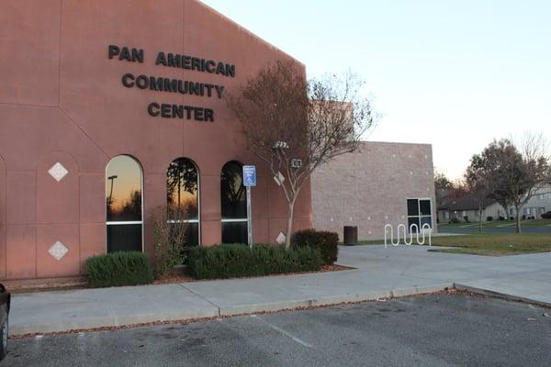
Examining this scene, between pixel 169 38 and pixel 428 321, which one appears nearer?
pixel 428 321

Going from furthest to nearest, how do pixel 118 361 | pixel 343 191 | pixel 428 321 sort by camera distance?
1. pixel 343 191
2. pixel 428 321
3. pixel 118 361

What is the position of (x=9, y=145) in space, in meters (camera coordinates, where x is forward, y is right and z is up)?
(11.29, -6.09, 0.87)

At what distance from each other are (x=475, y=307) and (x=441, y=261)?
6.32 meters

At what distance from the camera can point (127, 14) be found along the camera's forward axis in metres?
13.0

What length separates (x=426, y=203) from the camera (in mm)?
32562

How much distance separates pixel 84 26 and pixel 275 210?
730 cm

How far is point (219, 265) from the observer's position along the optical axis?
12.1 m

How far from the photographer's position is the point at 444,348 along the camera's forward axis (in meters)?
6.45

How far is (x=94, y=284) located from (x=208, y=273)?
8.75ft

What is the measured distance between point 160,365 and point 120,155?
794 centimetres

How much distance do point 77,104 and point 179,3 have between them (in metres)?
4.16

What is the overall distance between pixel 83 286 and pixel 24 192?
256cm

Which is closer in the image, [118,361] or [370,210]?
[118,361]

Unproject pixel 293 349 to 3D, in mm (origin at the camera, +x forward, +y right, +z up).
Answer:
(6480, 235, -2180)

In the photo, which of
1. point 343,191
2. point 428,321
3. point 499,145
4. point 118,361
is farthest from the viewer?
point 499,145

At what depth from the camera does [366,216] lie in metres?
29.8

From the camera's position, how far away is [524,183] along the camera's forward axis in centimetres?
3331

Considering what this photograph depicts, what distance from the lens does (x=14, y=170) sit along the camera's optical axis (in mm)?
11289

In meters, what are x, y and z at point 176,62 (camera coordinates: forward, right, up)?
(13.65, -2.73, 3.34)

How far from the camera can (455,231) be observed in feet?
146

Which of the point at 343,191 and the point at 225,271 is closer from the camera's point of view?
the point at 225,271

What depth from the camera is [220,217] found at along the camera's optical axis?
14047 millimetres
